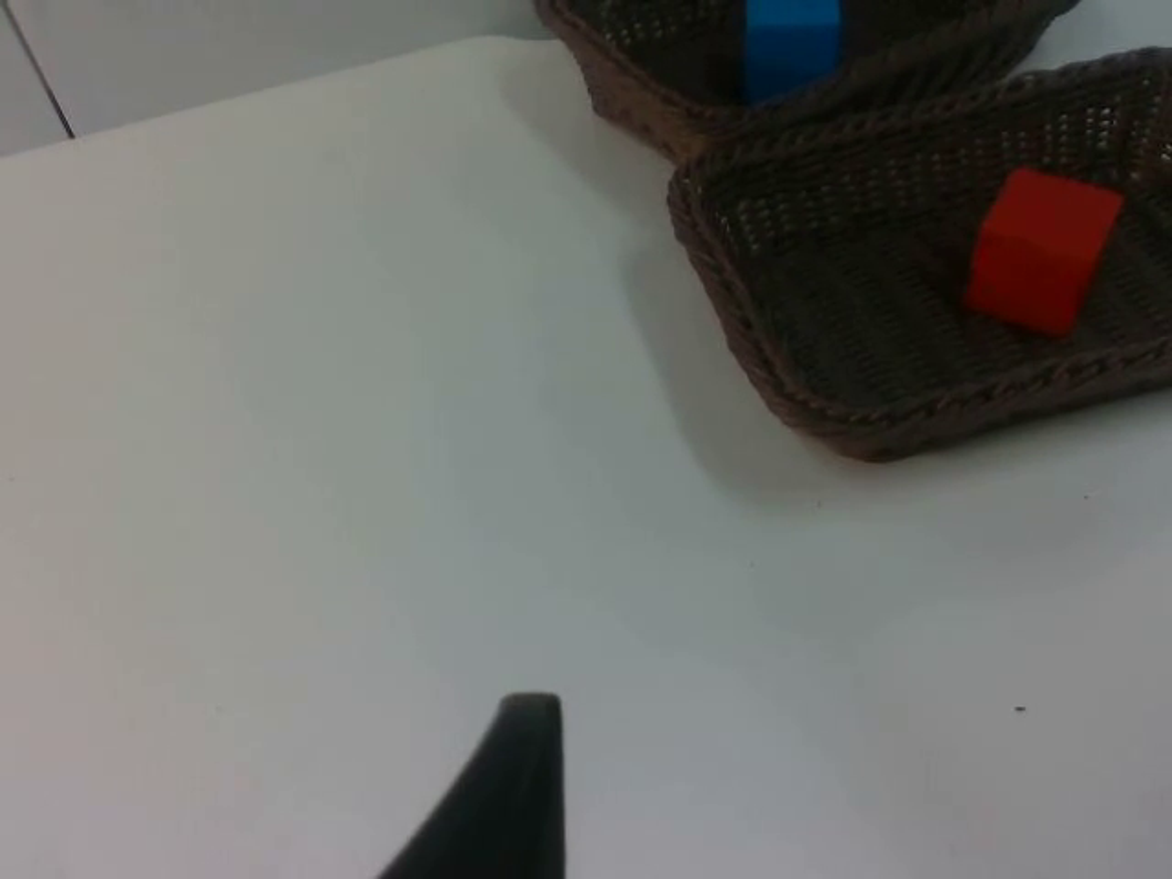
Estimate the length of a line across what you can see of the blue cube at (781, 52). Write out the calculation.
Real size ≈ 5.0 cm
Edges: (746, 52), (839, 52)
Size in the image = 839 - 746 = 93 px
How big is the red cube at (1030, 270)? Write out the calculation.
Real size ≈ 6.6 cm
Edges: (1010, 322), (1065, 180)
Size in the image = sqrt((1065 - 1010)^2 + (322 - 180)^2) = 152 px
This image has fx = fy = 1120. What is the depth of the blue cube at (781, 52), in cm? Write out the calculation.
Depth = focal length * real size / size in the image = 1120 * 5.0 / 93 = 60.2 cm
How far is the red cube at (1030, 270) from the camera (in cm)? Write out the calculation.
Depth = focal length * real size / size in the image = 1120 * 6.6 / 152 = 48.6 cm
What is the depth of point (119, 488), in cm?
52.1
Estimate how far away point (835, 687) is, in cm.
43.3
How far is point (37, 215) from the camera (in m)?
0.658
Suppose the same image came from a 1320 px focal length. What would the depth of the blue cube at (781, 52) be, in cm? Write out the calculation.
Depth = focal length * real size / size in the image = 1320 * 5.0 / 93 = 71.0 cm
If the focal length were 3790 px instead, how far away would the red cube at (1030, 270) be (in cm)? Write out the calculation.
Depth = focal length * real size / size in the image = 3790 * 6.6 / 152 = 164.6 cm
